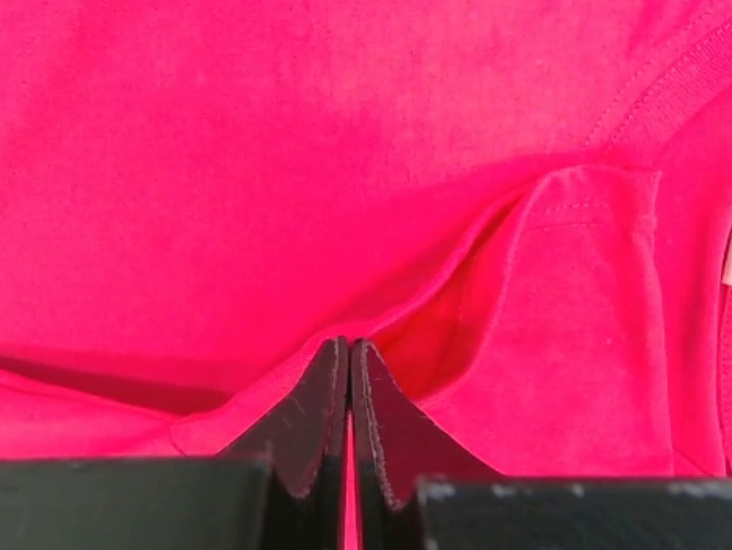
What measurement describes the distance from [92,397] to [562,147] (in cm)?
18.3

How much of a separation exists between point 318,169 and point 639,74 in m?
0.11

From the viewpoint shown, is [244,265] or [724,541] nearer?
[724,541]

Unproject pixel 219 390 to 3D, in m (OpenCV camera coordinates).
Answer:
(-0.052, 0.041, 0.219)

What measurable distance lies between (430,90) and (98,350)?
144 millimetres

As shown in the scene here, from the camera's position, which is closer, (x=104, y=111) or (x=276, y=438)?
(x=276, y=438)

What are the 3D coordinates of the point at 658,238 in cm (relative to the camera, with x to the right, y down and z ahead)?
(10.1, -1.2, 21.4)

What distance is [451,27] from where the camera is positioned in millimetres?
197

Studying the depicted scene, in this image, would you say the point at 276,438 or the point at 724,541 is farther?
the point at 276,438

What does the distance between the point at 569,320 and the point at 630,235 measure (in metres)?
0.04

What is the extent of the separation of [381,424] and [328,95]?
5.21 inches

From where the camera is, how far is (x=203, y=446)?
0.697ft

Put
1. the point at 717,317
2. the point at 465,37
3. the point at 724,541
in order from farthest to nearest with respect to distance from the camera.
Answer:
the point at 717,317, the point at 465,37, the point at 724,541

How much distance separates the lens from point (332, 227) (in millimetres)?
208

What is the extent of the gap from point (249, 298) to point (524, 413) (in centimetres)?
10.4

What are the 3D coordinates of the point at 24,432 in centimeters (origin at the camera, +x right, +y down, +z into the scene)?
(-12.2, 5.6, 21.6)

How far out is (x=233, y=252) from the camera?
0.21 m

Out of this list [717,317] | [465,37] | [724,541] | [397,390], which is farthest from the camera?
[717,317]

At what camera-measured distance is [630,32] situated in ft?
0.66

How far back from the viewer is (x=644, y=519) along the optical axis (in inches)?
1.27

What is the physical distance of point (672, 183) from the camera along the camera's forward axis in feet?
0.69

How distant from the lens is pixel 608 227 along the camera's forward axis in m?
0.21

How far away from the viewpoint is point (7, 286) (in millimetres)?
210
